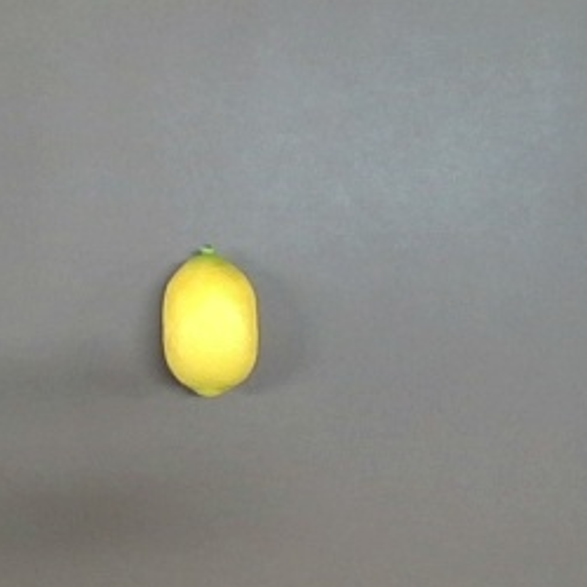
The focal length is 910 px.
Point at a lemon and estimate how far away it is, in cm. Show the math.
Position in the image: (210, 318)
Edges: (210, 247), (210, 395)
Size in the image = 395 - 247 = 148 px
Actual size: about 9.2 cm
Distance from the camera = focal length * actual size / size in the image = 910 * 9.2 / 148 = 56.6 cm
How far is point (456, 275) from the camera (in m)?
0.60
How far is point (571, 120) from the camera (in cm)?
58.5
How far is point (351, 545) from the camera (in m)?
0.63
